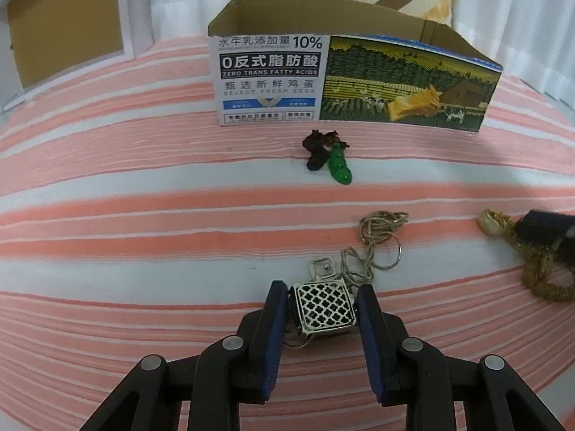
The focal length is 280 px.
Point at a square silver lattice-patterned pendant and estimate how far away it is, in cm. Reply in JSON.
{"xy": [323, 304], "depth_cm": 11.4}
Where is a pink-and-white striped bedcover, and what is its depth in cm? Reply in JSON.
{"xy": [127, 227], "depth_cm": 14.1}
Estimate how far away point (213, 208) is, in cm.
15.8
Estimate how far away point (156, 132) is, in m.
0.206
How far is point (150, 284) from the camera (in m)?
0.121
